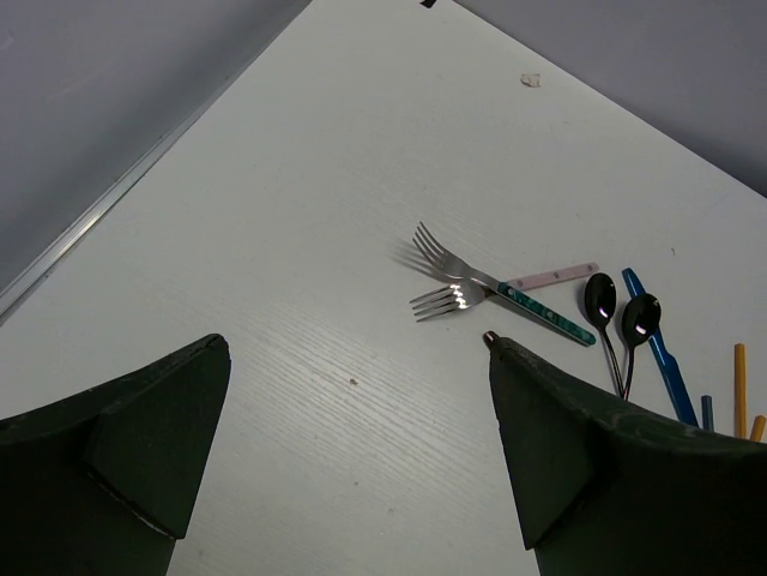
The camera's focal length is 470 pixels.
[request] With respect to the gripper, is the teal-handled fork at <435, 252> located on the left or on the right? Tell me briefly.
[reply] Going by the photo, right.
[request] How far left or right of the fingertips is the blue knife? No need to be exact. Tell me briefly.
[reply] 0.30m to the right, approximately.
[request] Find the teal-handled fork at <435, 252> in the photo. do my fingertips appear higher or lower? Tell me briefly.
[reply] In the photo, the fingertips appear lower than the teal-handled fork at <435, 252>.
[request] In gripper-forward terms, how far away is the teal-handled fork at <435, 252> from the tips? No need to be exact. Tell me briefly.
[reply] I'd say 0.24m.
